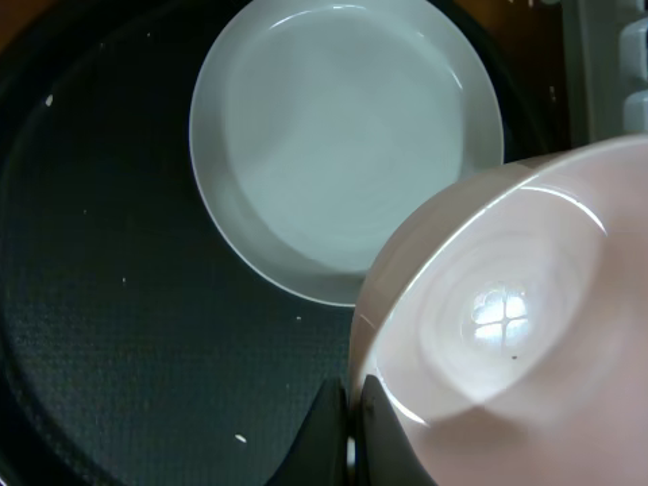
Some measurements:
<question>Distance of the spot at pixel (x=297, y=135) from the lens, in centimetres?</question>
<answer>Roughly 26.0 cm.</answer>
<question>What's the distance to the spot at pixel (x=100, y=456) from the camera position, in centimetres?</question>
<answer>Estimated at 24.3 cm.</answer>
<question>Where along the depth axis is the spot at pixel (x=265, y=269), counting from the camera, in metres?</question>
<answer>Roughly 0.245 m from the viewpoint.</answer>
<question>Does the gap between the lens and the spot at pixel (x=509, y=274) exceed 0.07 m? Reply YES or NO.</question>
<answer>YES</answer>
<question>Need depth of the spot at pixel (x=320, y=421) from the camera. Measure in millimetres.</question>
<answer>The camera is 72 mm from the spot at pixel (x=320, y=421).</answer>
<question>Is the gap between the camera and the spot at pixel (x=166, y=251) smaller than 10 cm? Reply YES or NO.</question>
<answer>NO</answer>
